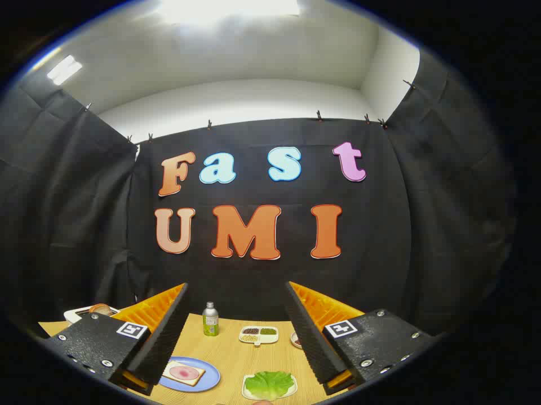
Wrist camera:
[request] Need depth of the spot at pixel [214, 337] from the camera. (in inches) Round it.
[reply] About 21 in
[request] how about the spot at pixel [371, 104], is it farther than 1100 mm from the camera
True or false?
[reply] True
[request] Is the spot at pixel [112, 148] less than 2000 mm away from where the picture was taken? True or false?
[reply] True
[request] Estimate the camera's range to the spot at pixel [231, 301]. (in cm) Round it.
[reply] About 85 cm
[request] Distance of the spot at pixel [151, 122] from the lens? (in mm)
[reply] About 1979 mm
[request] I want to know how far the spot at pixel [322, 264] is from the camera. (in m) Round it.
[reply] About 0.87 m
